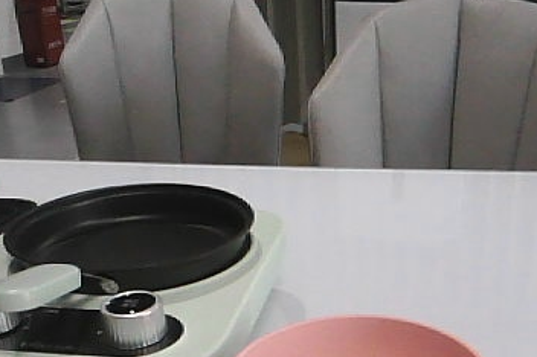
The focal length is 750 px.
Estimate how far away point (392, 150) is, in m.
1.330
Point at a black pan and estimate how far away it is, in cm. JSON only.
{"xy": [141, 235], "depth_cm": 55.7}
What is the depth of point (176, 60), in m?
1.753
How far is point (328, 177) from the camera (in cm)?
87.2
